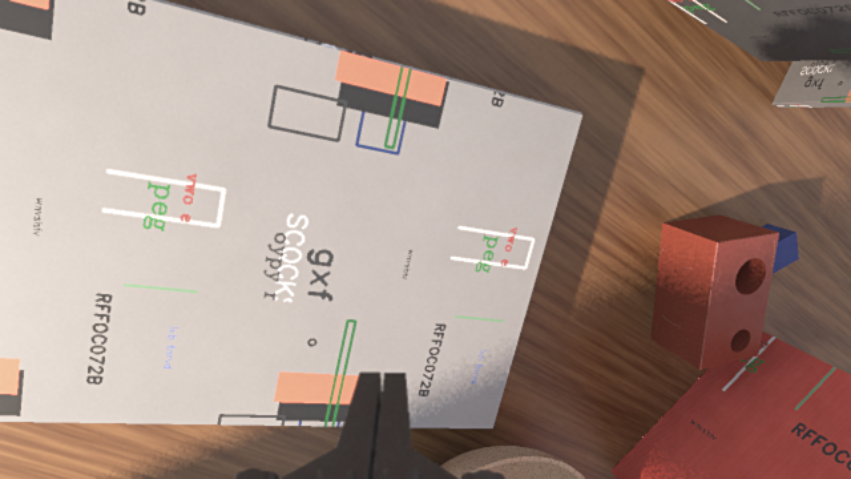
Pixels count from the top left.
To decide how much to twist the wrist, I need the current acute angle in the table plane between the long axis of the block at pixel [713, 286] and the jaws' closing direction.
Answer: 88 degrees
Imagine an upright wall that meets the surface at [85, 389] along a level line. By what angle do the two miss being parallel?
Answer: 90 degrees
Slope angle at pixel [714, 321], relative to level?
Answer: 1 degree
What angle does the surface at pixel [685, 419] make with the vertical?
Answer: 0 degrees
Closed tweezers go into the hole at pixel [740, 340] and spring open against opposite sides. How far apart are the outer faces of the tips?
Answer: 1.4cm
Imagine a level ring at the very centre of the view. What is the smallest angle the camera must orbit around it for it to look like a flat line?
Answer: 65 degrees
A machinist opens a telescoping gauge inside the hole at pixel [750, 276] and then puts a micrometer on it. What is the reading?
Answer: 2.1cm
